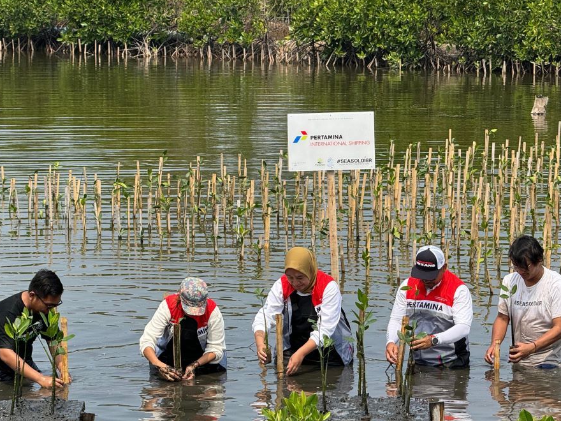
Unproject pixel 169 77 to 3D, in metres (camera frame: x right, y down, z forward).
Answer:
(-4.67, -5.61, 45.95)

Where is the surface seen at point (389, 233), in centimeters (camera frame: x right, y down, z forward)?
(132, 28, 1312)

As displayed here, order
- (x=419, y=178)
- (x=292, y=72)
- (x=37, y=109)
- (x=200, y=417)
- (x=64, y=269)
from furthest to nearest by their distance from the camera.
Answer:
(x=292, y=72)
(x=37, y=109)
(x=419, y=178)
(x=64, y=269)
(x=200, y=417)

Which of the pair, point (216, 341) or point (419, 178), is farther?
point (419, 178)

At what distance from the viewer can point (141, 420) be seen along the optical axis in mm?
8409

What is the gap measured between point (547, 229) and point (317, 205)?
12.6 feet

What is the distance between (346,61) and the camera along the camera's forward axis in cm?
5622

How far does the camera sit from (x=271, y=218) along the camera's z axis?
620 inches

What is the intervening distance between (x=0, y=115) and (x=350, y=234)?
1789 cm

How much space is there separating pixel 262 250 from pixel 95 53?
167 feet

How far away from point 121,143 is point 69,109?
807 centimetres

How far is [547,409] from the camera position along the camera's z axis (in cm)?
862

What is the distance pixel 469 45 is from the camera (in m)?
49.0

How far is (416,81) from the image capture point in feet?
145

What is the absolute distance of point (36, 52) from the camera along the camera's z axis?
67.8m

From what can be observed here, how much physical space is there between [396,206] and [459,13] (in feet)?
127

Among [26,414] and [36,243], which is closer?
[26,414]

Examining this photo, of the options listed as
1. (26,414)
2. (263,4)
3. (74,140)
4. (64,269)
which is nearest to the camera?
(26,414)

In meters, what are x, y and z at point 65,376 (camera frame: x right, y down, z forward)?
(-1.72, 1.33, 8.73)

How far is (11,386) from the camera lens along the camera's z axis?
9.13 metres

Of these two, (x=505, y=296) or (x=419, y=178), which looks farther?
(x=419, y=178)

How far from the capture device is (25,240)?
14520 millimetres

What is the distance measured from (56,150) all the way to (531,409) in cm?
1557
